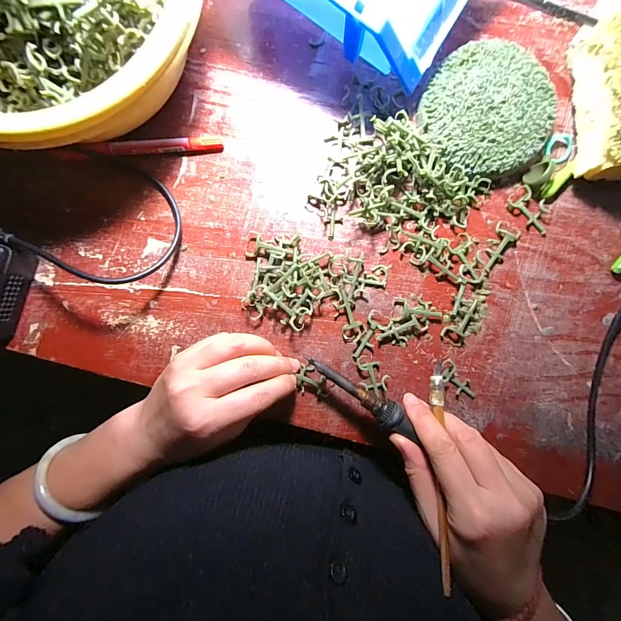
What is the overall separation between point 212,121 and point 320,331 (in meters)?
0.204

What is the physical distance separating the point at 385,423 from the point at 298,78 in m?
0.295

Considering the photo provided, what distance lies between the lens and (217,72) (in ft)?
0.911

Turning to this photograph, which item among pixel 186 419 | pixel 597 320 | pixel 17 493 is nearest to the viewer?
pixel 186 419

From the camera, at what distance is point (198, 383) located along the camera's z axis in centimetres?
22.0

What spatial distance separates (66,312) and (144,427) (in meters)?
0.128

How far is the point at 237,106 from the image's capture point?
10.97 inches

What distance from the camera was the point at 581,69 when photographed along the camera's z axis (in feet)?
0.849

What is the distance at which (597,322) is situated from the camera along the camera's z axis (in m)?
0.279

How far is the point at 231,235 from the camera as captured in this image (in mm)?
281

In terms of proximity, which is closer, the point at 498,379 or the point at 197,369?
the point at 197,369

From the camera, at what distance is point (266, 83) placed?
0.278 meters

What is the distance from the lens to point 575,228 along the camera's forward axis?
279 millimetres

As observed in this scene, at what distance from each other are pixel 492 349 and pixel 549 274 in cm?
8.2

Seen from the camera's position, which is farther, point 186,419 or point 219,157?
point 219,157

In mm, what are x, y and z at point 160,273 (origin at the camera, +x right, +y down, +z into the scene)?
(-130, -32, 282)

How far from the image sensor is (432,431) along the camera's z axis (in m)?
0.232

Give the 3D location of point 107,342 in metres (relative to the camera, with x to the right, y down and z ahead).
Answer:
(-0.177, 0.028, 0.282)

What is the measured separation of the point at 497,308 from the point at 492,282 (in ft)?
0.073

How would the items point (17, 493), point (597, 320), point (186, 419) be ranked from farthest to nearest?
point (597, 320), point (17, 493), point (186, 419)

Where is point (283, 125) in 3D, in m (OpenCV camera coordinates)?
(-0.023, -0.160, 0.280)

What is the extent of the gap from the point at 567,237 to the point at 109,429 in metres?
0.411

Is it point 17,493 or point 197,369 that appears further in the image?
point 17,493
